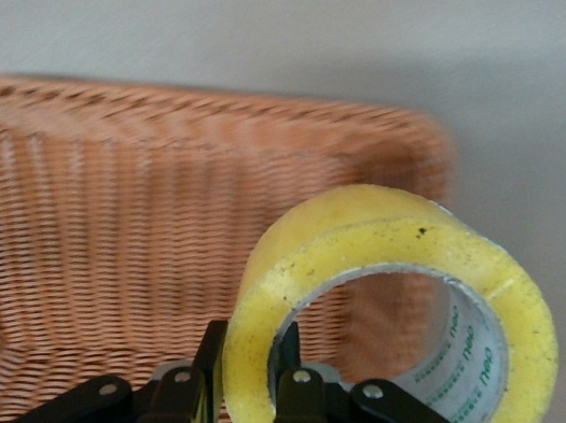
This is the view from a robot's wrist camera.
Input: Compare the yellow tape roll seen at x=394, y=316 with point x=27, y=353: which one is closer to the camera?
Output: It's the yellow tape roll seen at x=394, y=316.
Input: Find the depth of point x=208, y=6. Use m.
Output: That's 0.266 m.
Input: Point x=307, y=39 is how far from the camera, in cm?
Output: The camera is 27.5 cm from point x=307, y=39.
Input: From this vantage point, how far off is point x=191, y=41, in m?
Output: Approximately 0.271 m.
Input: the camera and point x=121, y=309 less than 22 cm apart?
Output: no
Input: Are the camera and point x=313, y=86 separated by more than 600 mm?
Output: no
